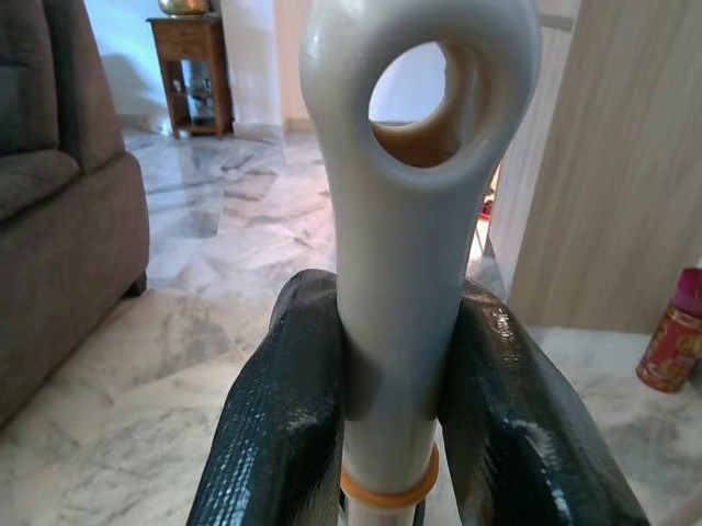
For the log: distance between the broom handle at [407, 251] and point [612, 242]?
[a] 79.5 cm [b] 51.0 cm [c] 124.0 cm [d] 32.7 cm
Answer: [c]
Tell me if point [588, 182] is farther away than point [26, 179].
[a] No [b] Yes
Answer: [b]
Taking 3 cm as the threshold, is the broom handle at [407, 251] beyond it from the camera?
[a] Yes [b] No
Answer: [a]
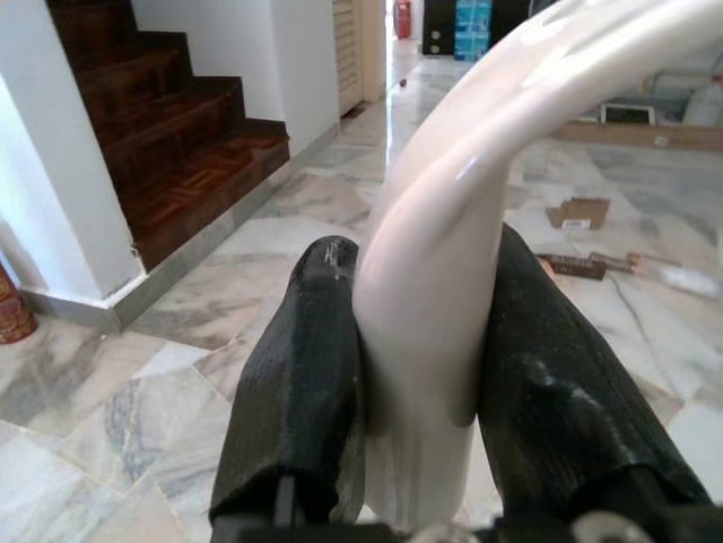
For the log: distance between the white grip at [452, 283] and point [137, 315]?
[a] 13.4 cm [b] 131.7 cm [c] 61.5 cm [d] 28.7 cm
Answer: [b]
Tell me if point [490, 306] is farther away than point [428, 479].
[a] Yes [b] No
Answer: [b]
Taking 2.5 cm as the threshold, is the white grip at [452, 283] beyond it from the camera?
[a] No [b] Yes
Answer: [b]
